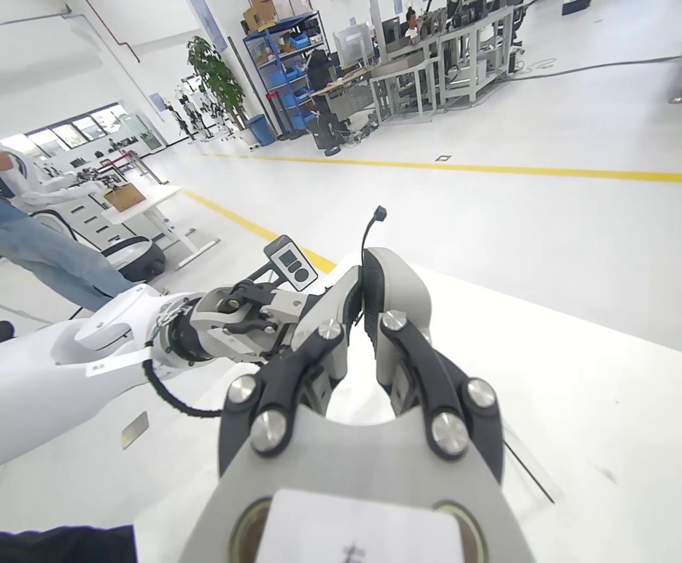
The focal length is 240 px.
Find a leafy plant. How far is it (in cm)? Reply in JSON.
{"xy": [204, 59], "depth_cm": 417.5}
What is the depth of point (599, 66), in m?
2.709
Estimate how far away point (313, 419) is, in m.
0.062
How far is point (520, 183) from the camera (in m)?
1.733
